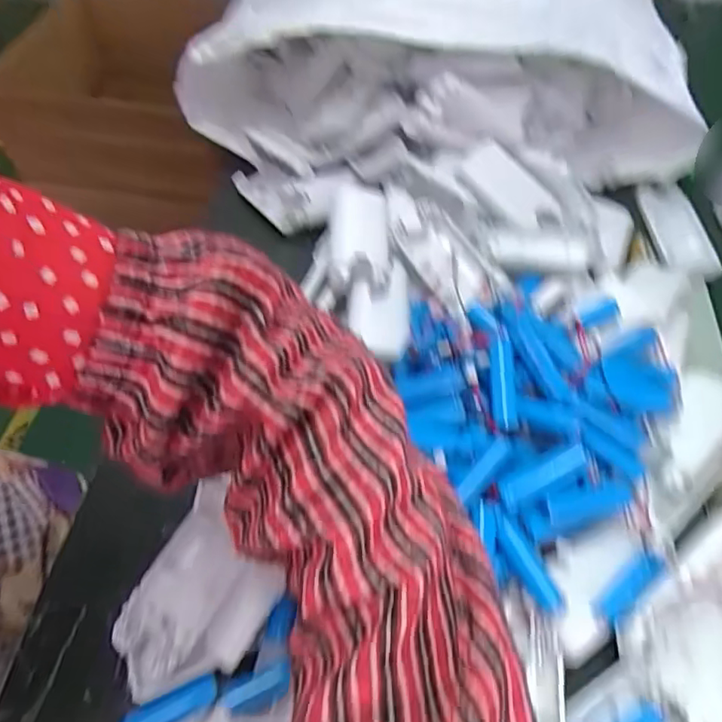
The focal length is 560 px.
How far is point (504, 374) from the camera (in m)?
0.317
